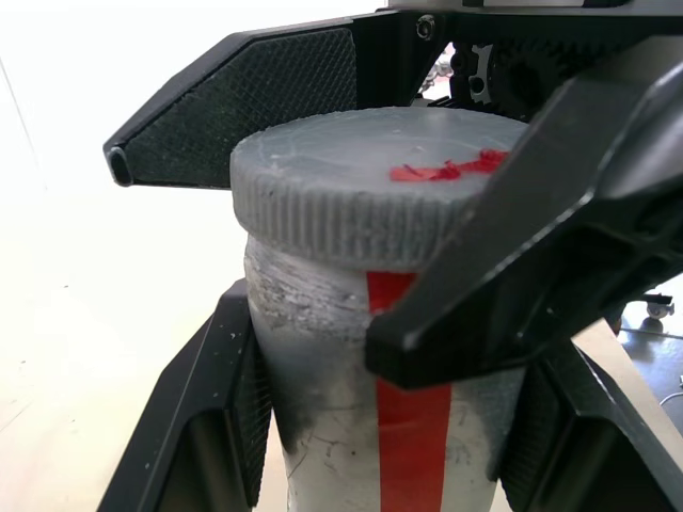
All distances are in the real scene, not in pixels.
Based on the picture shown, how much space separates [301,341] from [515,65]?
0.259 ft

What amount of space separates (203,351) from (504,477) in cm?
5.6

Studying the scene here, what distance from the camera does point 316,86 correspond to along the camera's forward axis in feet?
0.265

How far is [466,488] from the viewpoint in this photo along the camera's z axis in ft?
0.227

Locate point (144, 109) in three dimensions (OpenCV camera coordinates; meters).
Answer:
(-0.031, -0.024, 0.067)

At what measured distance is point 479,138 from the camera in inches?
2.60

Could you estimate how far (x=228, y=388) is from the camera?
0.061 meters

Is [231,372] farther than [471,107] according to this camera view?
No

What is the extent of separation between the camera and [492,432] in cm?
6.6

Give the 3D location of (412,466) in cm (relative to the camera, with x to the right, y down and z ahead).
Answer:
(1.1, 3.3, 6.5)

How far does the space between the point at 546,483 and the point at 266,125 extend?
0.075m

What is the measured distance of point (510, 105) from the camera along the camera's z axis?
100 millimetres

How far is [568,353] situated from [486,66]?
0.227ft

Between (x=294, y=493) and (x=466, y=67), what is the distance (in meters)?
0.103

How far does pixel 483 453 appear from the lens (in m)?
0.067

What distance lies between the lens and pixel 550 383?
2.44 inches

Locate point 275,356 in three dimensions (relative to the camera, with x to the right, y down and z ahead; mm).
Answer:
(-10, 16, 67)

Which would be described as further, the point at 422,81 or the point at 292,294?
the point at 422,81

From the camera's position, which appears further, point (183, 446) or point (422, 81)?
point (422, 81)

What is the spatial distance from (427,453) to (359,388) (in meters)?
0.016

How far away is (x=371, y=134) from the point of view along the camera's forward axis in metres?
0.066
